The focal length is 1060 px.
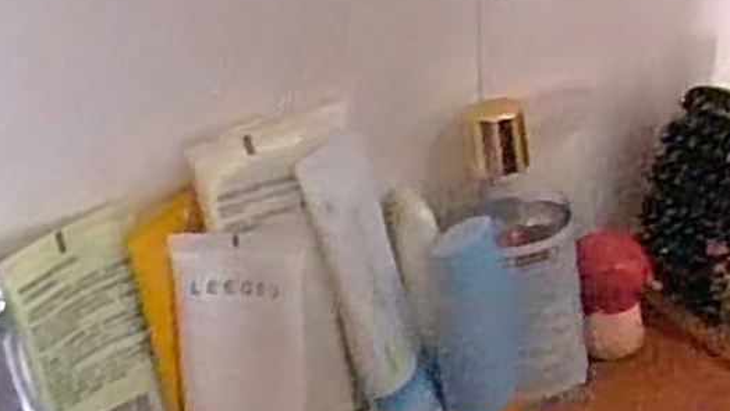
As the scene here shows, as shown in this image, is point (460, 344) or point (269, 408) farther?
point (460, 344)

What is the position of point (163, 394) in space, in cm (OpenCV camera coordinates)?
(-8.0, 7.5, 41.9)

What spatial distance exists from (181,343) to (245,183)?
0.221 ft

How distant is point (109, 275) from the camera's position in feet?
1.327

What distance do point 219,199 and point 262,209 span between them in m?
0.017

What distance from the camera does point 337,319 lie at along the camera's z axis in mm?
415

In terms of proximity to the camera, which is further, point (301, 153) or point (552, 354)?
point (552, 354)

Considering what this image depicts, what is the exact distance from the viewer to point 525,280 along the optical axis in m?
0.458

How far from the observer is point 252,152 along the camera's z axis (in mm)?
406

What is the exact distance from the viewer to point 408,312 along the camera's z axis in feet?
1.478

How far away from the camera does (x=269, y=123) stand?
41.7cm

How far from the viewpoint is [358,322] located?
42.1cm

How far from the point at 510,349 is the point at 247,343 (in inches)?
4.88

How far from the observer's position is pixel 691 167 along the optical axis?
1.666ft

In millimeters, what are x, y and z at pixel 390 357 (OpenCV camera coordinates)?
(10, 61, 428)

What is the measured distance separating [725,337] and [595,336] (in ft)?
0.211

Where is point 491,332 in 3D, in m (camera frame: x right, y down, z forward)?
(0.054, 0.054, 0.462)

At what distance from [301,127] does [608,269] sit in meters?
0.174

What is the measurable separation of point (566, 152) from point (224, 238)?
0.665 feet

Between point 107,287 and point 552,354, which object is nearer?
point 107,287

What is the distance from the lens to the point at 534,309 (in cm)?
46.3
